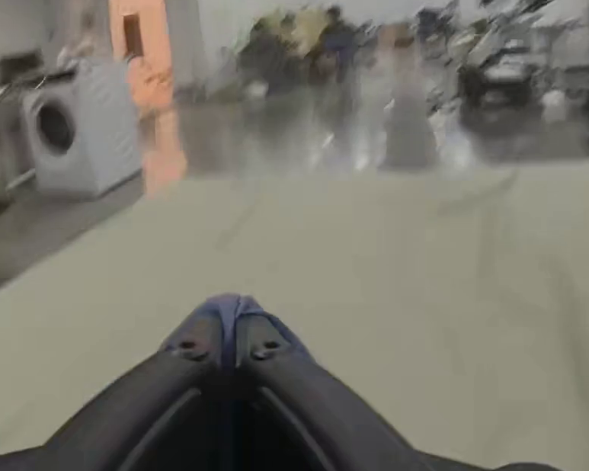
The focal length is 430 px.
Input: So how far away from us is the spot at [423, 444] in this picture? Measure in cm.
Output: About 38 cm
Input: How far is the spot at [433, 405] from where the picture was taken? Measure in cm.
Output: About 42 cm
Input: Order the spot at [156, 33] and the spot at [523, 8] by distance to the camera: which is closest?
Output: The spot at [523, 8]
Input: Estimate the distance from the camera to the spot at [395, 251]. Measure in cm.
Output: About 73 cm
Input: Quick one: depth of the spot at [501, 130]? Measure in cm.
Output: About 312 cm
